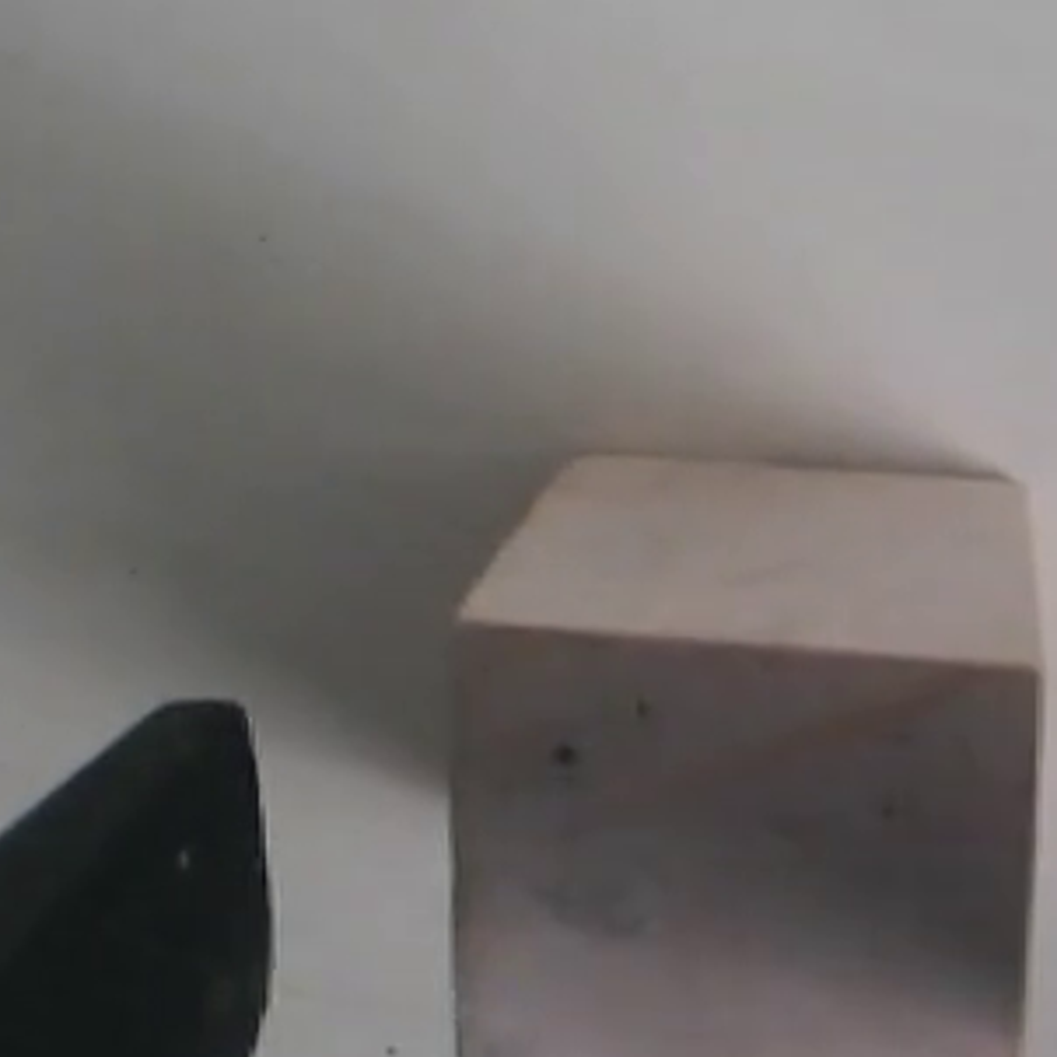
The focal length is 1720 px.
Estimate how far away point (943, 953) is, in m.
0.116
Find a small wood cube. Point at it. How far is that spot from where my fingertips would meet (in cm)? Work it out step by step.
Where the fingertips would meet: pixel (731, 828), depth ≈ 12.0 cm
Small wood cube: pixel (750, 778), depth ≈ 11.5 cm
Ahead = object depth − fingertip depth = 11.5 − 12.0 = -0.5 cm
Right of the fingertips ≈ 0.1 cm
Down from the fingertips ≈ -0.5 cm
Straight-line distance = √(ahead² + right² + down²) = √((-0.5)² + 0.1² + (-0.5)²) = 0.7 cm
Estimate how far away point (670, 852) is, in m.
0.118
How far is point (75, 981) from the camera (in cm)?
8.9
